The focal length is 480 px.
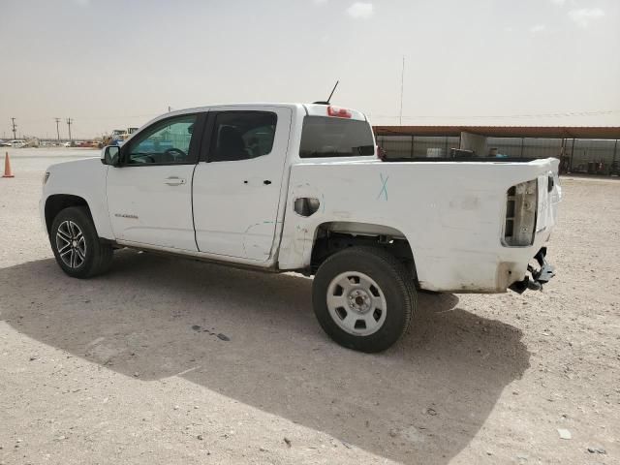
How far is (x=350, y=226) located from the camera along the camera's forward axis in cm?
378

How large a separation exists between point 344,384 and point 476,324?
1.72m

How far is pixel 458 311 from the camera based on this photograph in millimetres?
4699

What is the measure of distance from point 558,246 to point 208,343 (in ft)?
19.5

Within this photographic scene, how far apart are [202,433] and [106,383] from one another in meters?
0.93

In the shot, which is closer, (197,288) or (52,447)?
(52,447)

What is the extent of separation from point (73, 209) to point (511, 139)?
32162mm

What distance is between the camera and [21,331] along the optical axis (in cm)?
398

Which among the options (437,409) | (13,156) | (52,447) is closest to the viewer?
(52,447)

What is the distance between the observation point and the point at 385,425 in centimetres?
280

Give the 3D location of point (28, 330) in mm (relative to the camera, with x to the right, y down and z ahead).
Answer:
(-2350, 821, 4004)

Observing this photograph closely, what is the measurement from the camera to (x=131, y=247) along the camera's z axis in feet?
16.8

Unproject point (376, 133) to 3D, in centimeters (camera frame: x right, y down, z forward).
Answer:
(445, -665, 3212)

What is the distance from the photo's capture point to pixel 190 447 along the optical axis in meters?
2.56

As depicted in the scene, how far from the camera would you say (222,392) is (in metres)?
3.12

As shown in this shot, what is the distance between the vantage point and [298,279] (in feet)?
18.6

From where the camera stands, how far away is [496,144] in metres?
33.2

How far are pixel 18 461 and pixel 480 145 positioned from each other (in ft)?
110

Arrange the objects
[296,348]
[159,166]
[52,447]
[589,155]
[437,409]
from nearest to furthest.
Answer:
1. [52,447]
2. [437,409]
3. [296,348]
4. [159,166]
5. [589,155]

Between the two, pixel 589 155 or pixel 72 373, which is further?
pixel 589 155

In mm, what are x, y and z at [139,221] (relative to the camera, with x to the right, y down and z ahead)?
(-1733, -114, 4887)

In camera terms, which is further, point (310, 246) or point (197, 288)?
point (197, 288)

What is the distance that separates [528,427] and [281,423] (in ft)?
4.72
